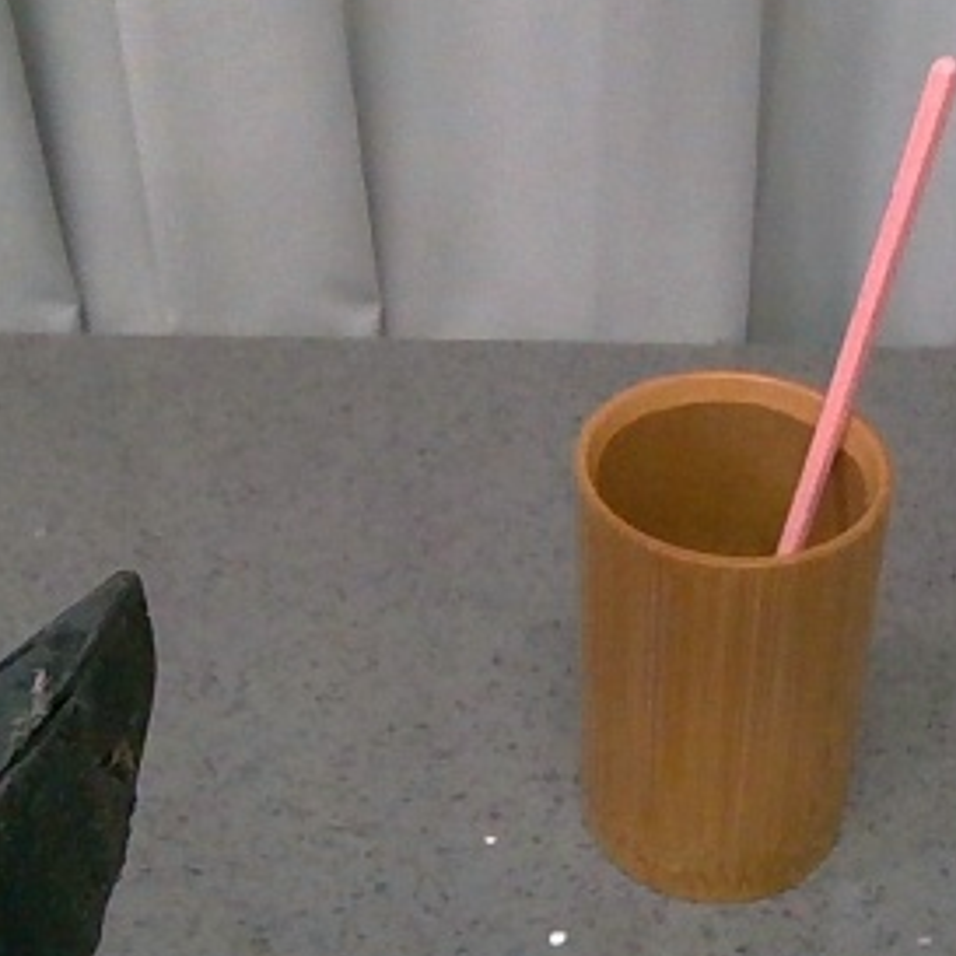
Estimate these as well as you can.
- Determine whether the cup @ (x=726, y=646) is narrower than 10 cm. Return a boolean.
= true
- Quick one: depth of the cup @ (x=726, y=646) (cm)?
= 34.5
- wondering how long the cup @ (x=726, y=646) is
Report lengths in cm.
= 14.8
